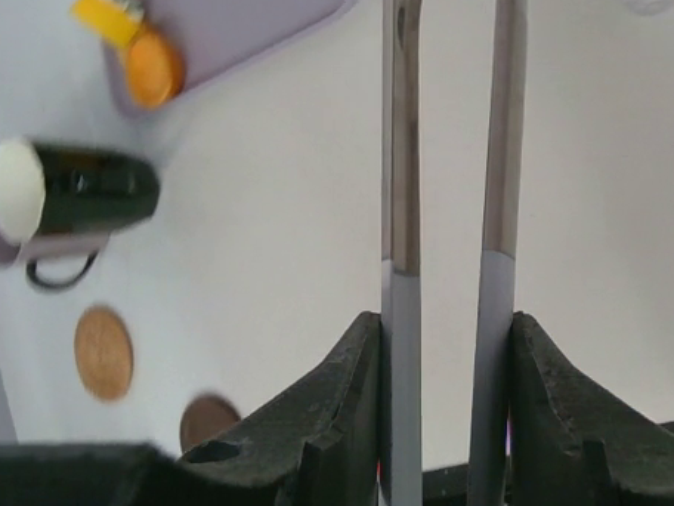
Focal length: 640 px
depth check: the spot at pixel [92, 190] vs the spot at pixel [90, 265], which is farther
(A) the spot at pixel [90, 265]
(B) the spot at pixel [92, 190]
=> A
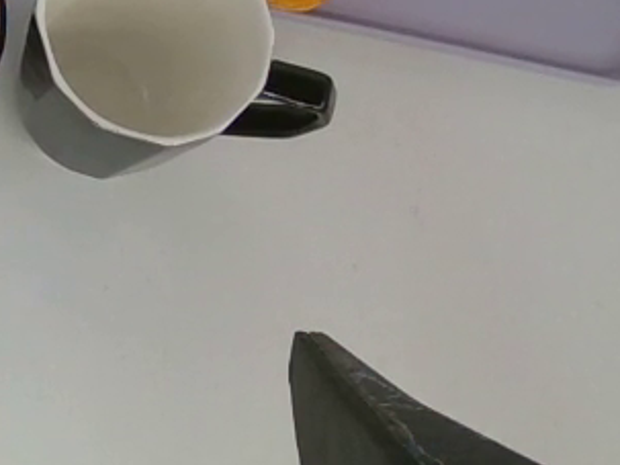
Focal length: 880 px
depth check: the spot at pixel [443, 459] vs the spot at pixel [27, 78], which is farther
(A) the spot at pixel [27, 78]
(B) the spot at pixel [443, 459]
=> A
